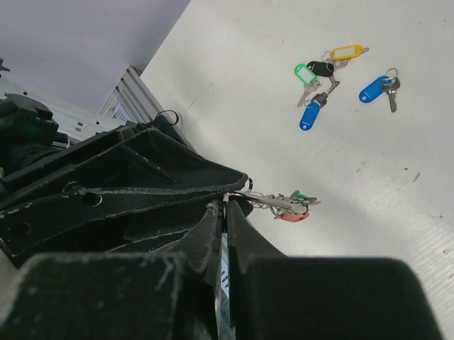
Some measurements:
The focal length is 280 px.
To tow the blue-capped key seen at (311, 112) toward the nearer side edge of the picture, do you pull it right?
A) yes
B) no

A

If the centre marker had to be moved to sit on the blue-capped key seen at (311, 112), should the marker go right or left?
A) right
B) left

A

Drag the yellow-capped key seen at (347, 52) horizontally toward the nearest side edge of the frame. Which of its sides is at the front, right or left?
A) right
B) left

A

